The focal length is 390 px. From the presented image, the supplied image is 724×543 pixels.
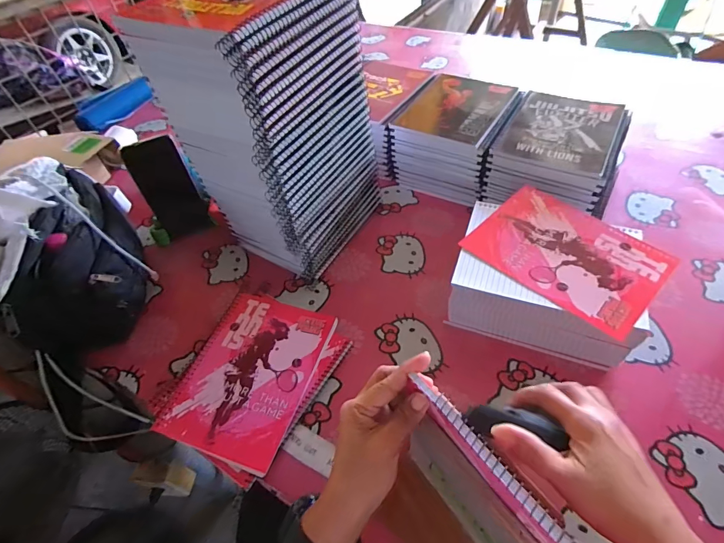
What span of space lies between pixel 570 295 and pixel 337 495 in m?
0.308

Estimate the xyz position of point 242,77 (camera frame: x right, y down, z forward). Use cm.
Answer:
(-10.1, -16.3, 32.7)

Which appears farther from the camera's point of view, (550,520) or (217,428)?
(217,428)

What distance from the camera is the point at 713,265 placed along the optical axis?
54.0cm

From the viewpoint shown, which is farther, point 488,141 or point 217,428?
point 488,141

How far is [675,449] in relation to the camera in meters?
0.397

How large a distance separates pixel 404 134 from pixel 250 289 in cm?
34.4

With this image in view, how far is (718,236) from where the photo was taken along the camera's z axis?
1.883 feet

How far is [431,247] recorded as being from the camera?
1.975ft

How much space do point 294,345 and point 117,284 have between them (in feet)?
0.760

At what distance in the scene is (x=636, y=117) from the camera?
804mm

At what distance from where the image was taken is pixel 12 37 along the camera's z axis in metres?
1.064

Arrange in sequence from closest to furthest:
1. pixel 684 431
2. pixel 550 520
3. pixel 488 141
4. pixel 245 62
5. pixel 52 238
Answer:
pixel 550 520 < pixel 245 62 < pixel 684 431 < pixel 52 238 < pixel 488 141

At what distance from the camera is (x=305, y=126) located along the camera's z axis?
17.05 inches

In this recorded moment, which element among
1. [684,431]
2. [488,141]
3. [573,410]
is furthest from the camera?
[488,141]

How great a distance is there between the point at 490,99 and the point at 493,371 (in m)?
0.451

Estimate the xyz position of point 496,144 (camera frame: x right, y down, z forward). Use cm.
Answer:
(19.7, -18.5, 56.8)

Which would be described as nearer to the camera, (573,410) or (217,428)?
(573,410)

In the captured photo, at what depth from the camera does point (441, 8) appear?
7.826 ft

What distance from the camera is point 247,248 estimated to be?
0.618m

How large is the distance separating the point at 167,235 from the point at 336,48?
0.404 meters

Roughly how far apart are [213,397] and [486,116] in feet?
1.859

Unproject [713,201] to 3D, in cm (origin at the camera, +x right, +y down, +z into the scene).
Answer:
(56.2, -11.2, 62.0)
